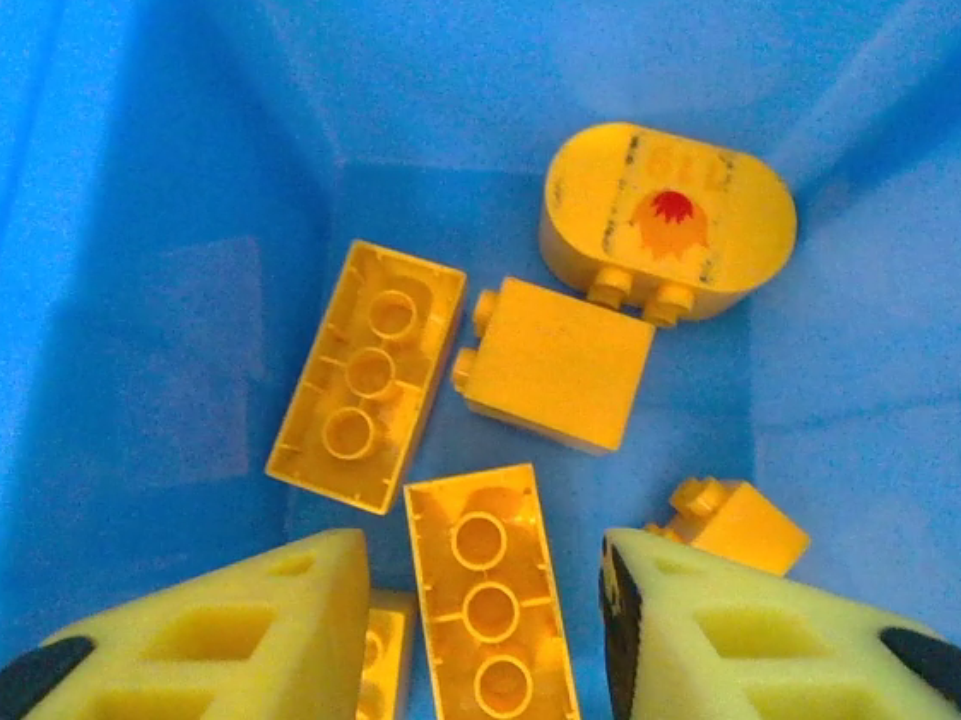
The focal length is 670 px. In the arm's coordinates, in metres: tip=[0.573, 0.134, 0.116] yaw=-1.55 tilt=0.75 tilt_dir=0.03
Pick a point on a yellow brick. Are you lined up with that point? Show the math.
Yellow brick: pixel (489, 626)
Where the gripper would land if lowered straight down: (483, 543)
Gap right in the image ≈ 0.002 m
Gap up in the image ≈ -0.018 m
Image right, in the arm's axes = (cos(yaw), sin(yaw)) = (cos(-1.55), sin(-1.55)) = (0.021, -1.000)
Image up, in the arm's axes = (-sin(yaw), cos(yaw)) = (1.000, 0.021)
Move = gap right × image right + gap up × image up = 0.002 × (0.021, -1.000) + (-0.018) × (1.000, 0.021) = (-0.018, -0.002) m
New position = tip + move = (0.573, 0.134) + (-0.018, -0.002) = (0.555, 0.132) m
Length of the move = √((-0.018)² + (-0.002)²) = 0.018 m
Lined up (within 0.02 m)? 0.018 < 0.02, so yes
